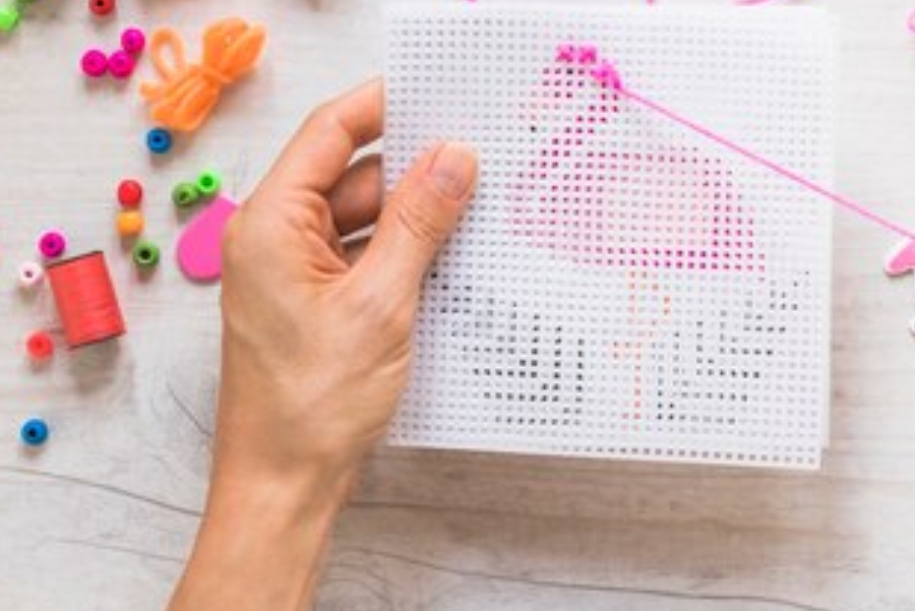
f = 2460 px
<question>Please check if the white aida fabric seen at (624,234)'s width goes beyond 33cm. Yes or no?</question>
<answer>no</answer>
<question>What width must the gripper clear to close on the orange yarn bundle seen at (202,75) (centimeters)?</question>
<answer>approximately 3.1cm</answer>
<question>Estimate the camera's range to the white aida fabric seen at (624,234). Answer in centimeters.</question>
<answer>approximately 79.5cm</answer>
